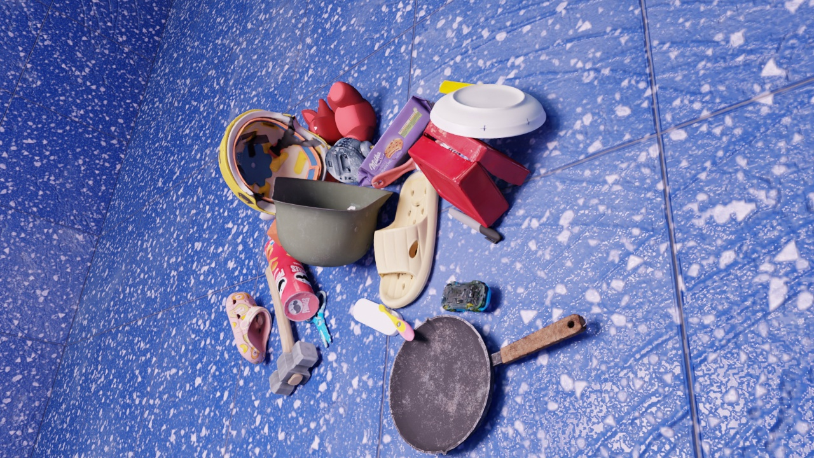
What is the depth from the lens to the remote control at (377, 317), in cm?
105.4
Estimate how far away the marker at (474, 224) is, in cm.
95.8
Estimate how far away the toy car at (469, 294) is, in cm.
90.1
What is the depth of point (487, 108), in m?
0.902
